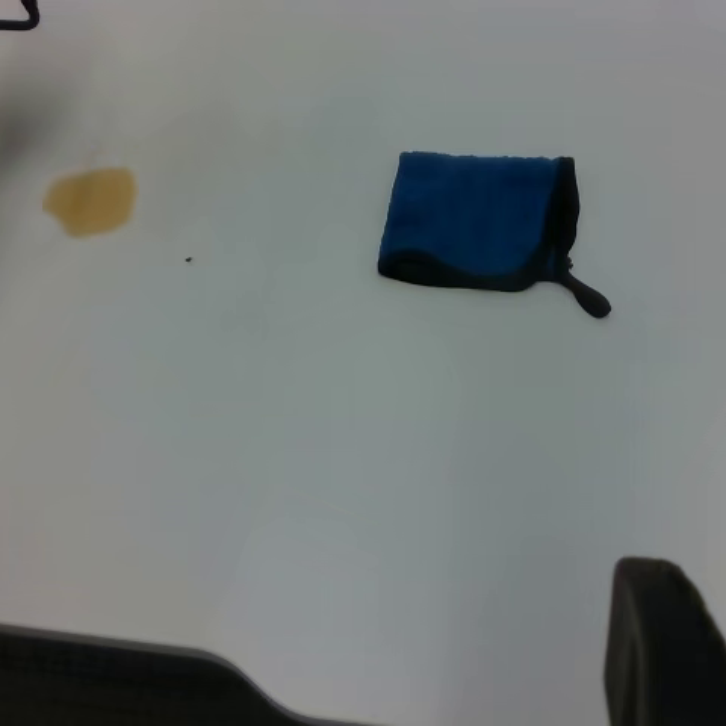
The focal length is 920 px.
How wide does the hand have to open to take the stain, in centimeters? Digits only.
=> 6.1
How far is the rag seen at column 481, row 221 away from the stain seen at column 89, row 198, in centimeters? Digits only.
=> 26.4
